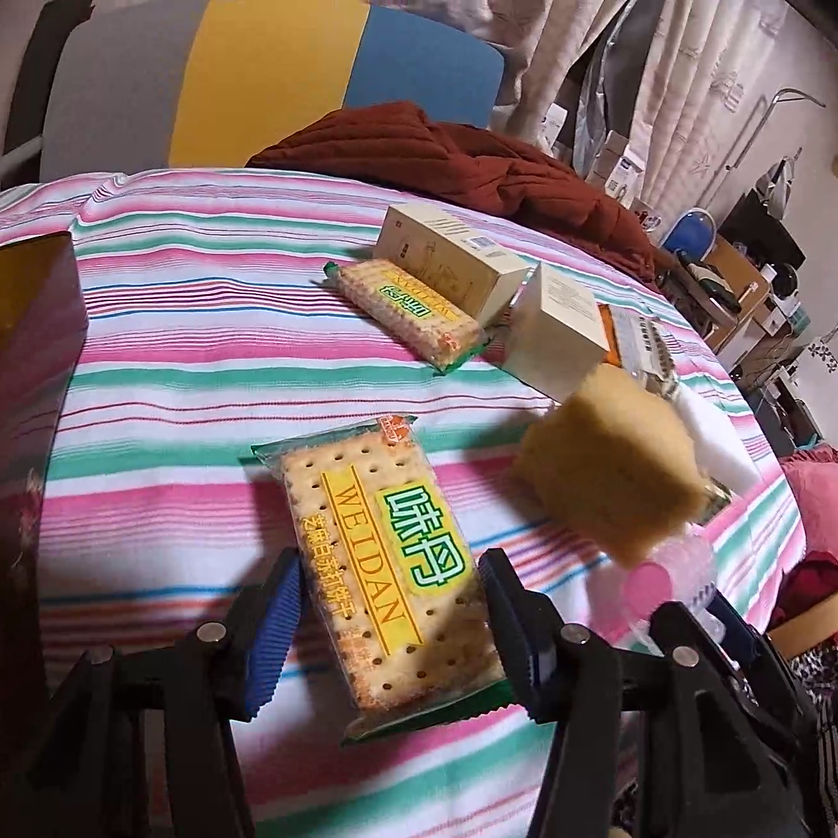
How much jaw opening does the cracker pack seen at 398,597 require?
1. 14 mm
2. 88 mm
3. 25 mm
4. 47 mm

4. 47 mm

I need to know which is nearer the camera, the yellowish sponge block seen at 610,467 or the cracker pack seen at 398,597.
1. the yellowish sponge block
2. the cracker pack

2. the cracker pack

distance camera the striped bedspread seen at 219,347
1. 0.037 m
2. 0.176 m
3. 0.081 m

2. 0.176 m

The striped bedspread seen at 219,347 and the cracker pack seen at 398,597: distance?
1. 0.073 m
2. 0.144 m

2. 0.144 m

